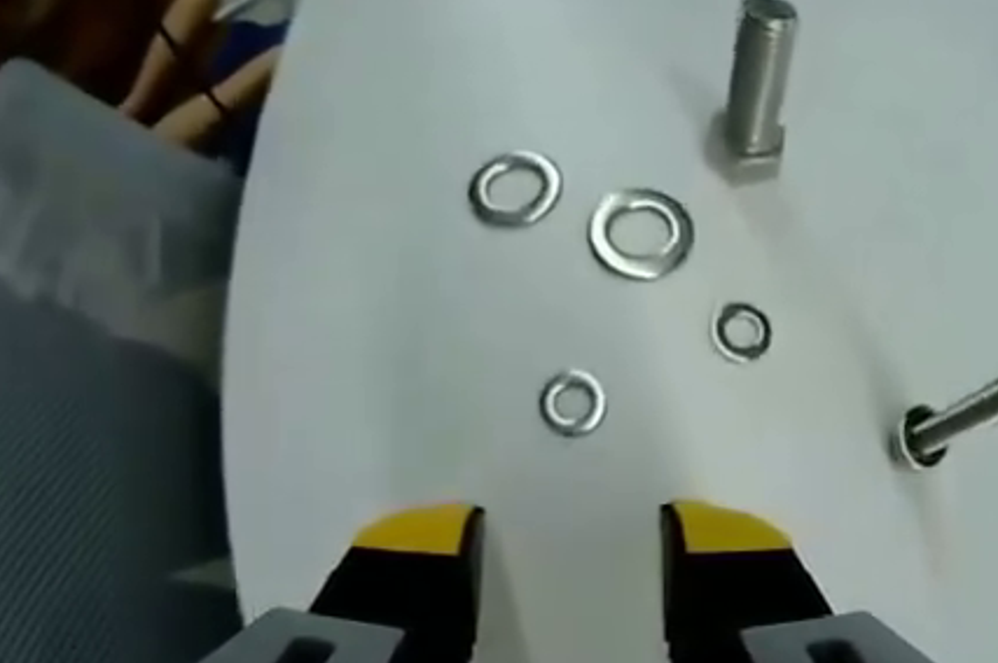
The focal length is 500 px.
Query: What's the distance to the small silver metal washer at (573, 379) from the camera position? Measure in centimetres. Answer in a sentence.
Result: Along the camera's viewing axis, the small silver metal washer at (573, 379) is 14.9 centimetres out.
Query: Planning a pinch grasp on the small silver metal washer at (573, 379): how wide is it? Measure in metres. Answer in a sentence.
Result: The real-world width of the small silver metal washer at (573, 379) is close to 0.019 metres.
